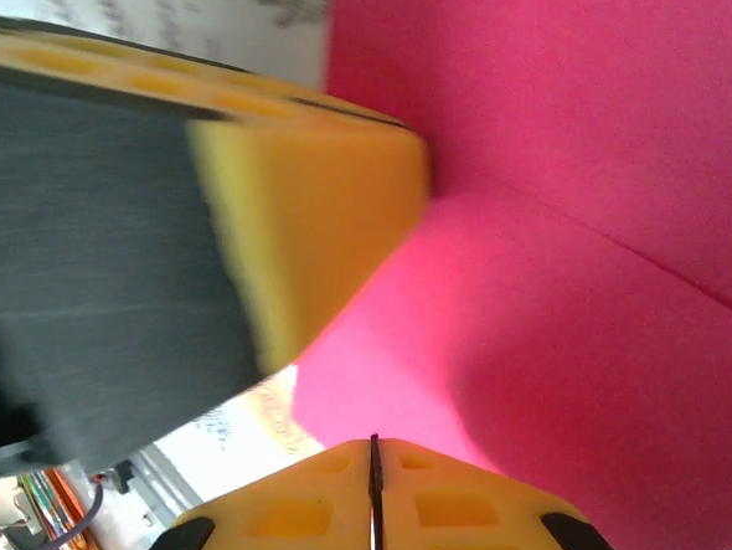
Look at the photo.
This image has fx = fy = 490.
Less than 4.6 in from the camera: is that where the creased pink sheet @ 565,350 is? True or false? True.
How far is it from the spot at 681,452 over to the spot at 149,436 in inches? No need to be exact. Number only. 3
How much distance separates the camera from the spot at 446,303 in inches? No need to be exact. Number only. 4
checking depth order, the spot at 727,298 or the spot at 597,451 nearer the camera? spot at 727,298
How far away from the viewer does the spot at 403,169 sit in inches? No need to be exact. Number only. 3
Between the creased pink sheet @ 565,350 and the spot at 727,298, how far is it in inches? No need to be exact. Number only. 1
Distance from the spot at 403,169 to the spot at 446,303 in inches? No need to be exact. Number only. 1
